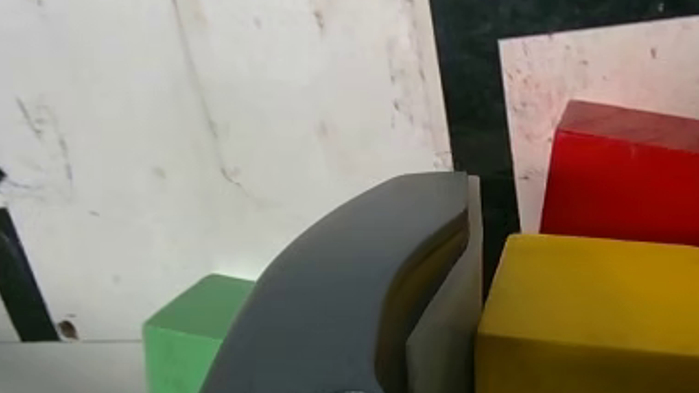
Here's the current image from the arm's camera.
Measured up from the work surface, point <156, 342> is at 4 cm.
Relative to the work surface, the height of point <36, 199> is 0 cm.
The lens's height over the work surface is 21 cm.
